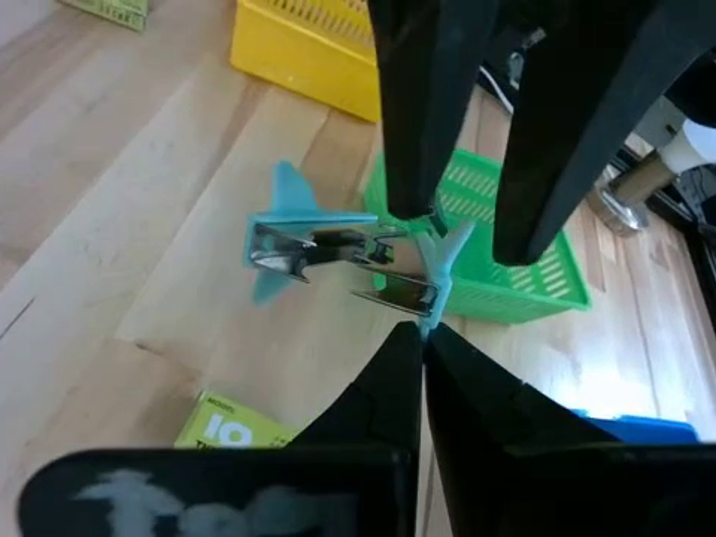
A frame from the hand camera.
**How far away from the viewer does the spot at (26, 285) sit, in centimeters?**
The spot at (26, 285) sits about 21.7 cm away.

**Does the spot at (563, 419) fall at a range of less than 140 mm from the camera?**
Yes

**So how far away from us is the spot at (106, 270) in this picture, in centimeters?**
I'd estimate 23.7 cm.

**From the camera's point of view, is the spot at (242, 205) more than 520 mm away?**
No

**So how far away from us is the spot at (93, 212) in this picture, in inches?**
Around 9.7 in.

